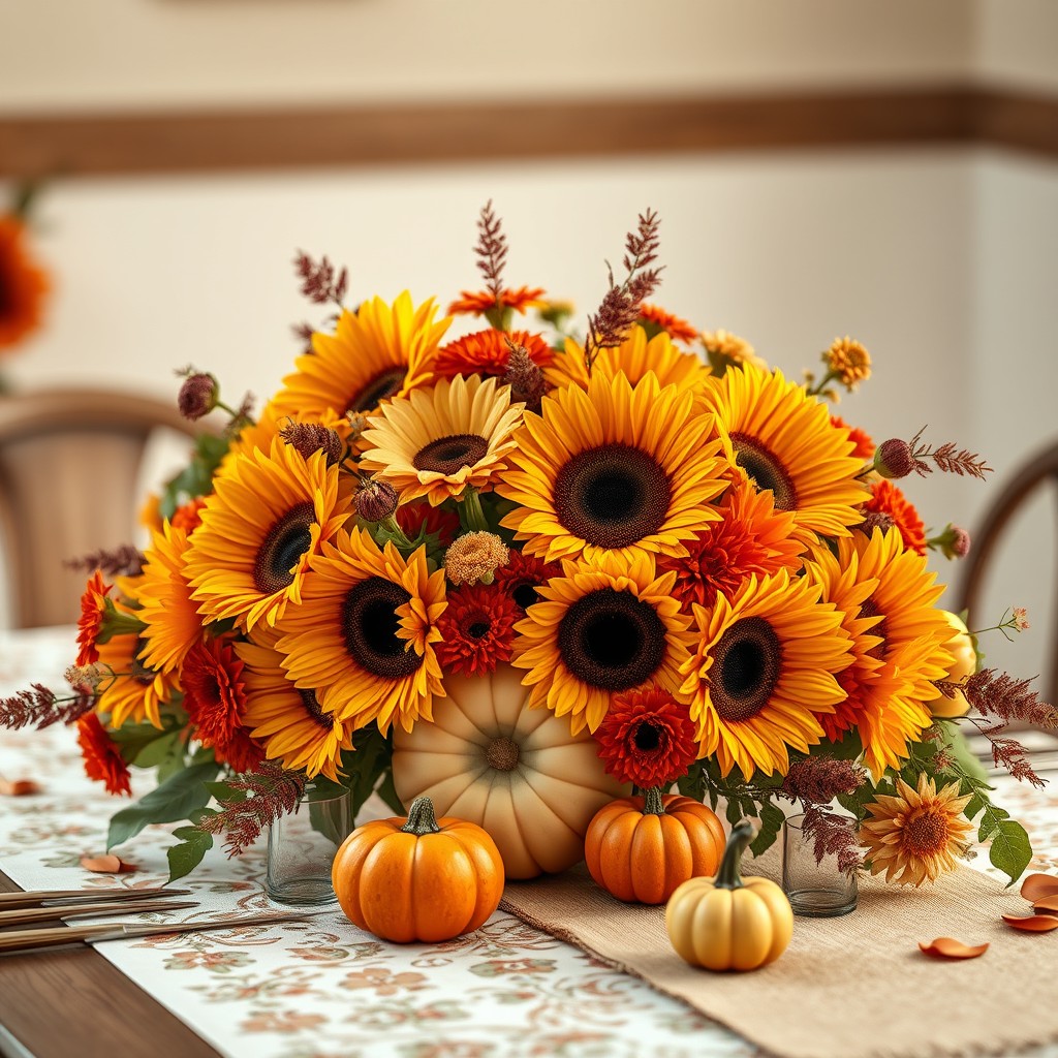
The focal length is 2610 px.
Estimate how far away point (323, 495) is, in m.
1.455
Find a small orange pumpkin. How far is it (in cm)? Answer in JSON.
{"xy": [417, 877], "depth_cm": 137.8}
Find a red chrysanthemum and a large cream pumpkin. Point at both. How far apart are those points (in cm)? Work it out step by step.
Red chrysanthemum: pixel (219, 704), depth ≈ 147.8 cm
Large cream pumpkin: pixel (505, 770), depth ≈ 146.7 cm
Offset in the image plane ≈ 16.7 cm
Depth offset = 147.8 - 146.7 = 1.1 cm
Total distance = √(offset in the image plane² + depth offset²) = √(16.7² + 1.1²) = 16.7 cm
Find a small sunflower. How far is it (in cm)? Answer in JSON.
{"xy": [613, 471], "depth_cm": 146.0}
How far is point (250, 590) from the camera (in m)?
1.473
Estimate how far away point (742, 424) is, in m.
1.491
